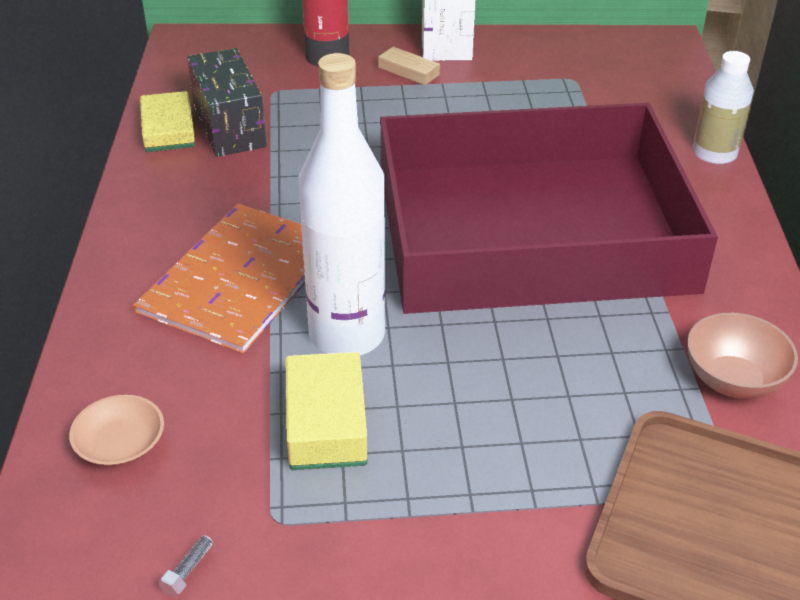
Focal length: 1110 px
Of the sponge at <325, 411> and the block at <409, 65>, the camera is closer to the sponge.
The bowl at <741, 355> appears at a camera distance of 108 cm.
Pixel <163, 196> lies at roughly 128 cm from the camera.
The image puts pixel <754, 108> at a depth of 169 cm.
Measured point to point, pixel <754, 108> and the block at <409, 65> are 57 cm apart.
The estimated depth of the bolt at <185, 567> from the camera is 88 cm.
